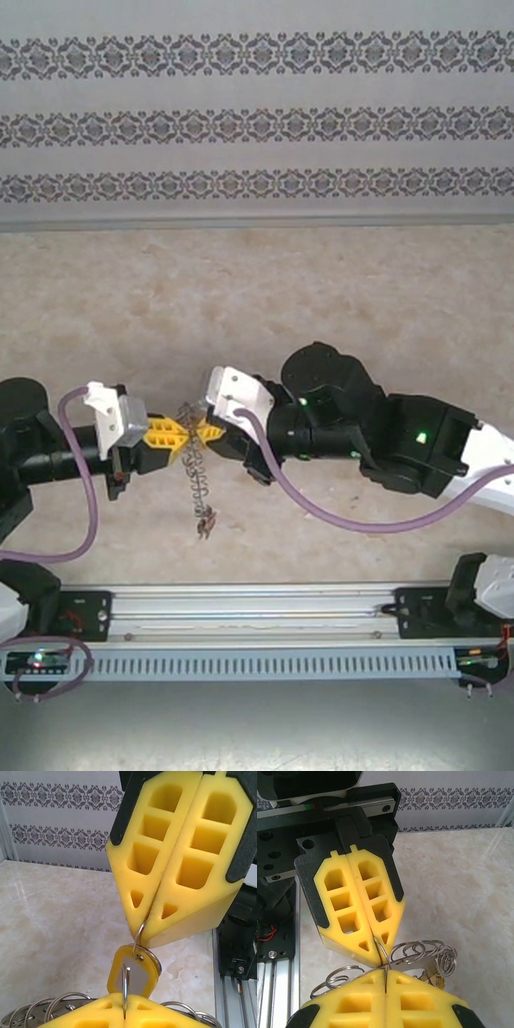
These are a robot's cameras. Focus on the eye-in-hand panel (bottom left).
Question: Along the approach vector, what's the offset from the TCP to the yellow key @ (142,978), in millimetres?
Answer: 13 millimeters

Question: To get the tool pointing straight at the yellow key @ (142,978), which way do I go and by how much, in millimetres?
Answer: 8 millimeters to the right; 3 millimeters up

